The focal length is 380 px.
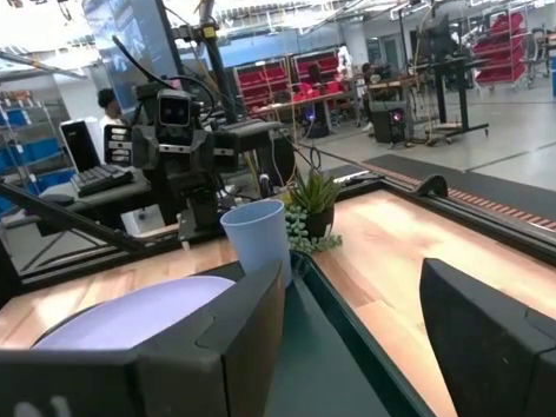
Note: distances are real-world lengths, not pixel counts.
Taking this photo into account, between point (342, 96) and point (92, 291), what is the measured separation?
448.1 centimetres

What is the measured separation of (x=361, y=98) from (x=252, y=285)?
5.009 m

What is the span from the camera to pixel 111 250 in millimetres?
777

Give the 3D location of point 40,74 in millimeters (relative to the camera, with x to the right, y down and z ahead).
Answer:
(-2568, -1455, 4392)

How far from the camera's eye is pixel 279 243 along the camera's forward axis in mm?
496

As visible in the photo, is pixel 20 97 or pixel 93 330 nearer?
pixel 93 330

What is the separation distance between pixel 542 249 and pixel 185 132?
48.7 centimetres

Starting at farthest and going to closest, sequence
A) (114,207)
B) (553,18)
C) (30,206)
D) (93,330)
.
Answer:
(553,18)
(114,207)
(30,206)
(93,330)

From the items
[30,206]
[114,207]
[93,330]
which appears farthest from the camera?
[114,207]

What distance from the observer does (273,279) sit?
0.292ft

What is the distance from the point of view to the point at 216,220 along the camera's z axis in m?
0.767

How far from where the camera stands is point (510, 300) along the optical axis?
7.3cm

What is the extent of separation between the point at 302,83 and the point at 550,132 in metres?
2.755

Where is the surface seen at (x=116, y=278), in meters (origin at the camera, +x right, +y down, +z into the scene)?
(-0.277, 0.121, 0.686)

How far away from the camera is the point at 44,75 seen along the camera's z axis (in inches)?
173.53

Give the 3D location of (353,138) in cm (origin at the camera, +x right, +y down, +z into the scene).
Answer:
(100.5, -91.9, 495.8)

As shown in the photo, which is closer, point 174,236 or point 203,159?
point 203,159

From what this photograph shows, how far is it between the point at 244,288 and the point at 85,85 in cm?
514.0

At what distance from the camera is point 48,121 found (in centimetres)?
437.9

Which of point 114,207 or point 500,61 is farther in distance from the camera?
point 500,61

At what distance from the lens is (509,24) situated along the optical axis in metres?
4.116

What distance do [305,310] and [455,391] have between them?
339mm

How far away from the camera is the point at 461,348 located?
7.7 cm
